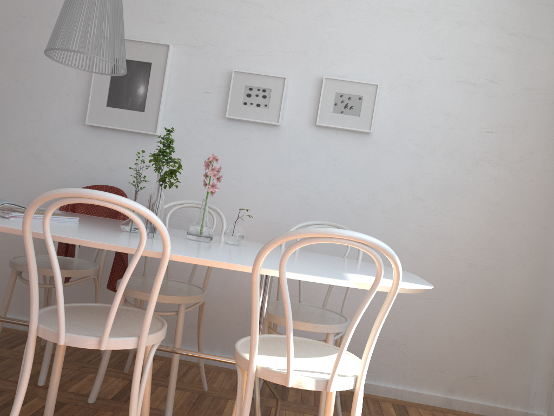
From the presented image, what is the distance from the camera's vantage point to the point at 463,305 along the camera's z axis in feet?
8.73

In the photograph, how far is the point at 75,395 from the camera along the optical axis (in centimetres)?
210

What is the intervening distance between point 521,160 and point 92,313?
2303mm

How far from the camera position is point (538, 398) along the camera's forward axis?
104 inches

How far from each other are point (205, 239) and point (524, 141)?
1878 millimetres

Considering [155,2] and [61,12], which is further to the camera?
[155,2]

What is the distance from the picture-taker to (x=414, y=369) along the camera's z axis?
2.68 m

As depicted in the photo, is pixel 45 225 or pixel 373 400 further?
pixel 373 400

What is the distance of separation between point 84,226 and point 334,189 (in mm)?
1426

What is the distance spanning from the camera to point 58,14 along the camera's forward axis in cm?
283

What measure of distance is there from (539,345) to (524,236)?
1.97 ft

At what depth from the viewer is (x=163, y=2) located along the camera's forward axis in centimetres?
278

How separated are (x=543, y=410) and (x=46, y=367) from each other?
2573mm

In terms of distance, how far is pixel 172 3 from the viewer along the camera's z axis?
2.78 m

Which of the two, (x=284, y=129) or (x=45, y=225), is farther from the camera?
(x=284, y=129)

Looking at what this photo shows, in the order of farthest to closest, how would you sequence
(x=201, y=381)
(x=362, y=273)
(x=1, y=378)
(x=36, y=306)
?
(x=201, y=381)
(x=1, y=378)
(x=362, y=273)
(x=36, y=306)

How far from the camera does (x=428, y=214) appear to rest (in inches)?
105

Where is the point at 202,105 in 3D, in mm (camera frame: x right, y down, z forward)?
(-429, -640, 2768)

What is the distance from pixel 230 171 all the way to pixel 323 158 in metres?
0.54

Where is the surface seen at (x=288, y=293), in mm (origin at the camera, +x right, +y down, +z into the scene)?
(28, 198, 1227)

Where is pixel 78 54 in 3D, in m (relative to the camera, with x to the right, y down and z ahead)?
(-1.17, -0.95, 2.82)

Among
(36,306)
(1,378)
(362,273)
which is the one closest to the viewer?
(36,306)

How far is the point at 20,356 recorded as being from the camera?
2438mm
